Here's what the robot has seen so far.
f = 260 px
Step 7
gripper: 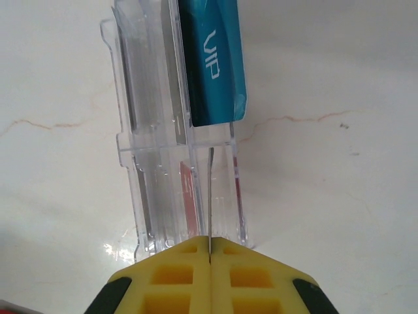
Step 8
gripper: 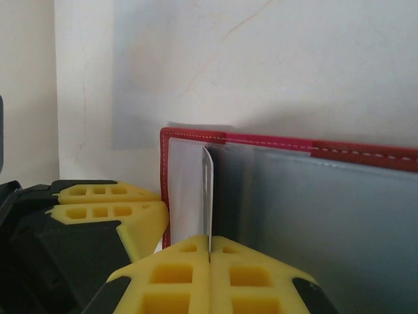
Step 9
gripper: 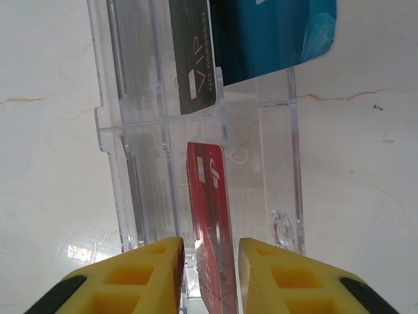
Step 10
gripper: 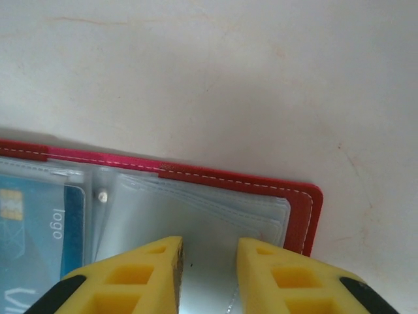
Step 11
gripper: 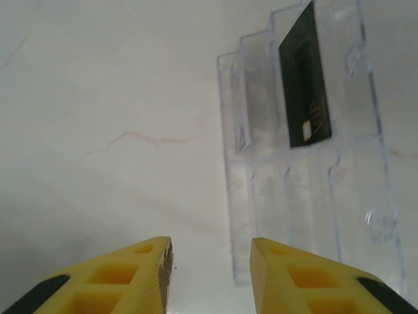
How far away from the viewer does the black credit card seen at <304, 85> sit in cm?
From the viewpoint of this photo, the black credit card seen at <304, 85> is 17 centimeters away.
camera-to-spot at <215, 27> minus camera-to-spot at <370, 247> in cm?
Depth-wise, the spot at <215, 27> exceeds the spot at <370, 247> by 6 centimeters.
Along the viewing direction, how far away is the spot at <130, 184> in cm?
From the viewpoint of this photo, the spot at <130, 184> is 28 centimeters away.
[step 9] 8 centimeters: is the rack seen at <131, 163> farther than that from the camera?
Yes.
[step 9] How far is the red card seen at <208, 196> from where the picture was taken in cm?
The red card seen at <208, 196> is at a depth of 10 centimeters.
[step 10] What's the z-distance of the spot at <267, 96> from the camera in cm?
The distance between the lens and the spot at <267, 96> is 9 centimeters.
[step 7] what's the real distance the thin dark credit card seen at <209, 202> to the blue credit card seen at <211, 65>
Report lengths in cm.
The distance separating the thin dark credit card seen at <209, 202> and the blue credit card seen at <211, 65> is roughly 13 centimeters.
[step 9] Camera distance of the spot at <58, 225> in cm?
From the lens, the spot at <58, 225> is about 19 centimeters away.
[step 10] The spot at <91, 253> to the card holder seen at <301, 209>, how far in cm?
The card holder seen at <301, 209> lies at a distance from the spot at <91, 253> of about 8 centimeters.
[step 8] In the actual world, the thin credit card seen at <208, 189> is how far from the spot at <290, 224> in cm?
The 3D distance between the thin credit card seen at <208, 189> and the spot at <290, 224> comes to 4 centimeters.
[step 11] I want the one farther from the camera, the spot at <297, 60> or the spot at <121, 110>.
Measured from the camera, the farther of the spot at <297, 60> and the spot at <121, 110> is the spot at <121, 110>.
